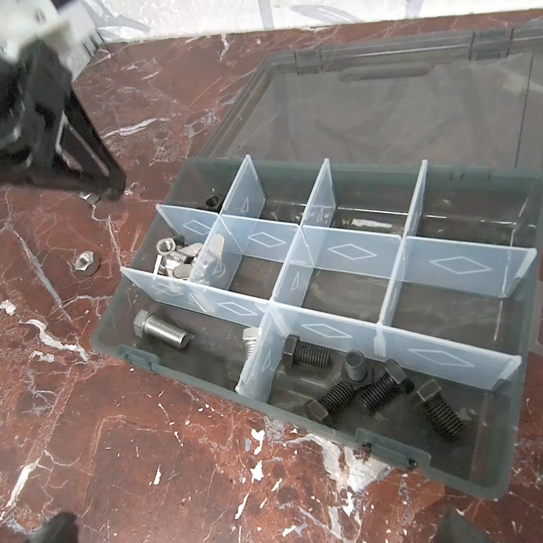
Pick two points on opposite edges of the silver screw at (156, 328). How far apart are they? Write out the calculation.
Physical span ≈ 5.6 cm
Edges: (133, 320), (189, 341)
Span in the image = √((189 − 133)² + (341 − 320)²) = 60 px
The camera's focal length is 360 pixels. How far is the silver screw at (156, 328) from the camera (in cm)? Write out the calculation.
Depth = focal length × physical span / span in the image = 360 × 5.6 / 60 = 33.6 cm
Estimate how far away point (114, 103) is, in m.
0.562
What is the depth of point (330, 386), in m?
0.269
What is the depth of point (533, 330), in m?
0.202
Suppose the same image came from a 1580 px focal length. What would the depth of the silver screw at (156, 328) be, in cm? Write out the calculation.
Depth = focal length × physical span / span in the image = 1580 × 5.6 / 60 = 147.5 cm
